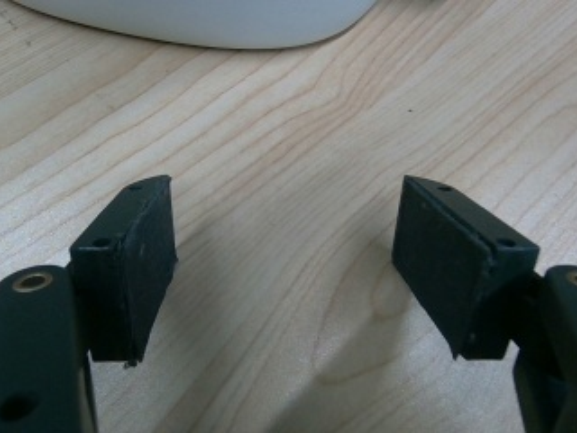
light wooden table visible?
Answer: Yep
The spot at pixel 471,44 is how far from the camera?
Answer: Approx. 5.9 inches
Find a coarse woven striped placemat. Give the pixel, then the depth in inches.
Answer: Not visible
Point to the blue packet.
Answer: Can't see any blue packet
Does this frame include the brass-coloured round rivet?
Answer: Yep
What's the camera depth reading for the spot at pixel 202,76?
Answer: Approx. 5.3 inches
